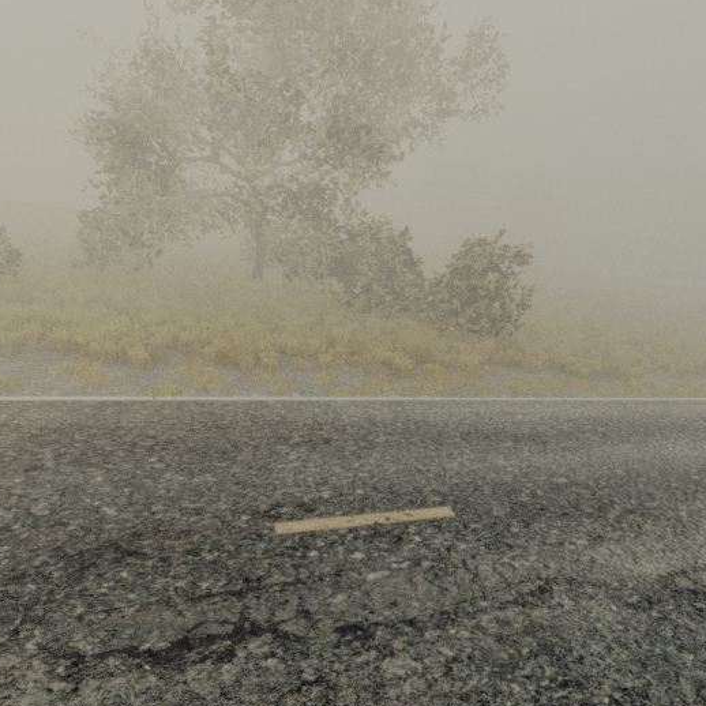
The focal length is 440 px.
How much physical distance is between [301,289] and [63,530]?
15665mm

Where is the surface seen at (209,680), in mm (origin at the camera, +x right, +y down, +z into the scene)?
(-1033, 2350, 2946)

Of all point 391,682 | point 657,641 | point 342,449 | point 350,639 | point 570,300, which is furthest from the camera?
point 570,300

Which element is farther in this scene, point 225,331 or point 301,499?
point 225,331

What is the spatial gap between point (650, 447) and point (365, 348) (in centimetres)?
646

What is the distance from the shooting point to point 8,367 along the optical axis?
777cm

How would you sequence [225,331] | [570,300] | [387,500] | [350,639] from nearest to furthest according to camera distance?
[350,639] < [387,500] < [225,331] < [570,300]

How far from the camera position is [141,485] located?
15.8 ft

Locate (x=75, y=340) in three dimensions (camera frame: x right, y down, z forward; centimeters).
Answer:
(-605, -27, 916)

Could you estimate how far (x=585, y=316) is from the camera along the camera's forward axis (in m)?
23.7

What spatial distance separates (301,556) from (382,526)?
41.7 inches

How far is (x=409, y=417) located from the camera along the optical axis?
26.4 feet

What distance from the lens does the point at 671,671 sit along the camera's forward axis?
3.80m

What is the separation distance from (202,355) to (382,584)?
7.44m

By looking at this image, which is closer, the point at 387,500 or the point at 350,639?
the point at 350,639

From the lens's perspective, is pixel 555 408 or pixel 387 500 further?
pixel 555 408

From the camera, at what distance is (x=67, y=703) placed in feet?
8.63

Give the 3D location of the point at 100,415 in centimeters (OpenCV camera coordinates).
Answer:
(-382, 94, 630)

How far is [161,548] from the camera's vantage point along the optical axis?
3.98 meters
